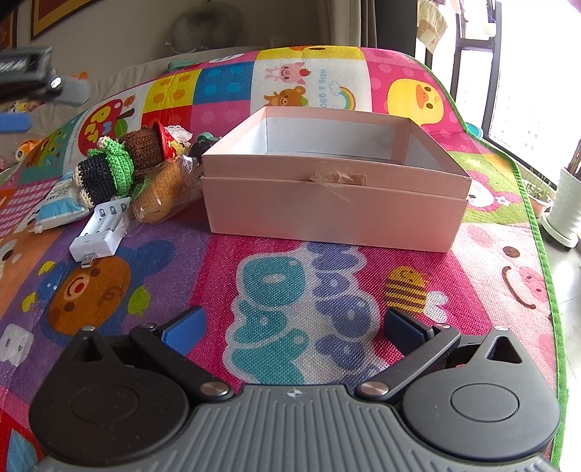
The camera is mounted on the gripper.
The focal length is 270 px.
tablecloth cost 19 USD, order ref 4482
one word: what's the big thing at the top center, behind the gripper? box
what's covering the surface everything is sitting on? a colorful cartoon-print cloth
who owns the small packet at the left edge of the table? can't tell from the photo
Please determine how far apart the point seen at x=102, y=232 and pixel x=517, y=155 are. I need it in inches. Looks like 99.0 inches.
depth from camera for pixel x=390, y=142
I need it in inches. The camera is 12.8 inches from pixel x=390, y=142.
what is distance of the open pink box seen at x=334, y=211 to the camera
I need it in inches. The open pink box seen at x=334, y=211 sits about 7.3 inches away.
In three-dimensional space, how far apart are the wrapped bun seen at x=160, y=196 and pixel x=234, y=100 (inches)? ~10.2 inches
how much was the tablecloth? 19 USD
